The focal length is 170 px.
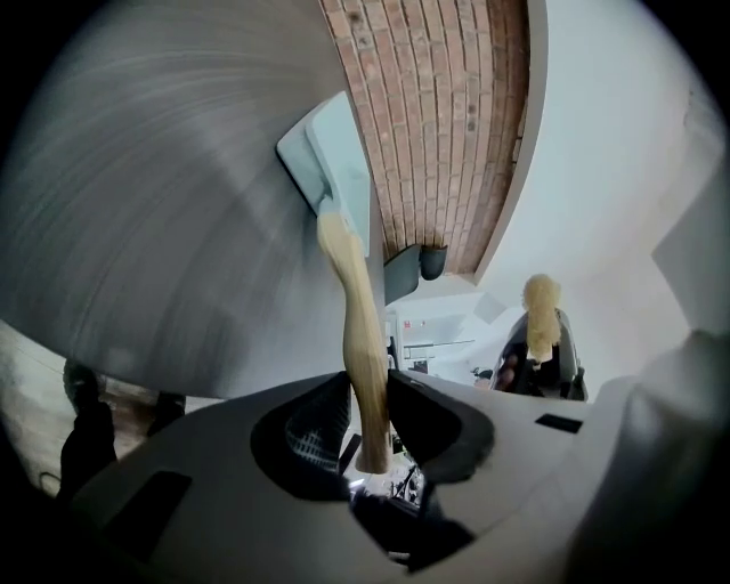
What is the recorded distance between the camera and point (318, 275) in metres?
0.158

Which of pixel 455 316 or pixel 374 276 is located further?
pixel 455 316

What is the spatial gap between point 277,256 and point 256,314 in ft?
0.132

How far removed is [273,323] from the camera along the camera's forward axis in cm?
9.3

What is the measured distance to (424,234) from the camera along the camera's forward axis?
98.9 cm

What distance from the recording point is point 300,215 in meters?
0.130

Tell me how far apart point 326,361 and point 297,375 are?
5.1 centimetres

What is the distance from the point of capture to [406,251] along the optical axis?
892mm

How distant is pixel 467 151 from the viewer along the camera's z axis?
21.94 inches

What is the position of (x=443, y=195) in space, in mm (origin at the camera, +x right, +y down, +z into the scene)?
(375, -465, 759)

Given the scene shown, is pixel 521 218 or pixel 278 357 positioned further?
pixel 521 218

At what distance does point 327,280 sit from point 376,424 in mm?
138

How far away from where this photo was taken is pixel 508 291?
1.207m

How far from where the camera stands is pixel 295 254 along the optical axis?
122 millimetres

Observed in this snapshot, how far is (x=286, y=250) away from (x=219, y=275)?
2.20 inches

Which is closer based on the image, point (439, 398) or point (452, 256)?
point (439, 398)

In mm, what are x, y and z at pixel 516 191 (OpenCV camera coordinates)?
(685, -453, 586)
